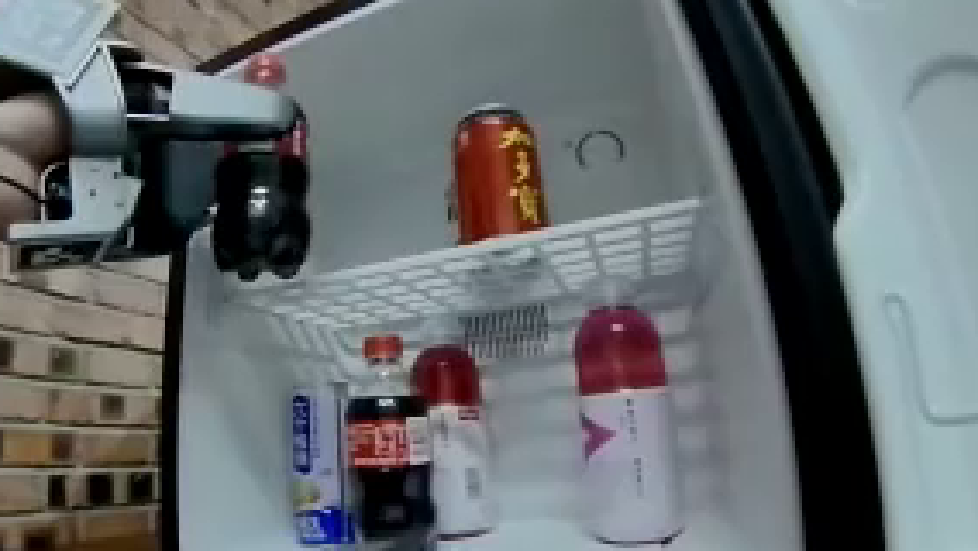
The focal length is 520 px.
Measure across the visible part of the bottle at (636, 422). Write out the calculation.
Real size ~ 6.1 cm
Edge pixels: (582, 426), (672, 421)
Size in the image = sqrt((672 - 582)**2 + (426 - 421)**2) = 90 px
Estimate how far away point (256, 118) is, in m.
0.29
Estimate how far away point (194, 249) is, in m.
0.39
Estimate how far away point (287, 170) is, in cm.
30.8
